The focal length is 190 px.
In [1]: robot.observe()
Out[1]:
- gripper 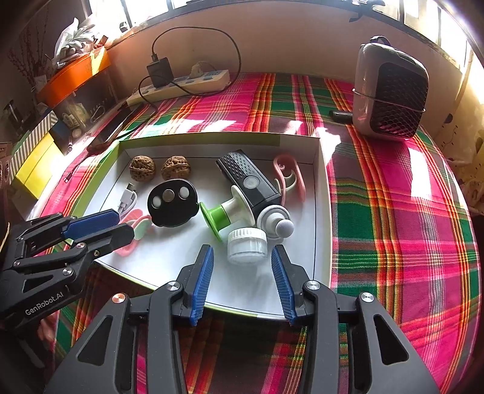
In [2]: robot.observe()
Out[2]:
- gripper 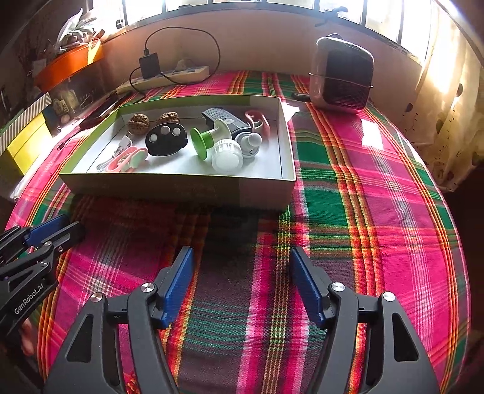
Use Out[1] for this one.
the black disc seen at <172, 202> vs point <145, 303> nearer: point <145, 303>
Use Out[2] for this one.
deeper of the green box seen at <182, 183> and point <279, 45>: point <279, 45>
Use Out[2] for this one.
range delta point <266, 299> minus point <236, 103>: -0.106 metres
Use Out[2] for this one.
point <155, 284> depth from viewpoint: 0.075 metres
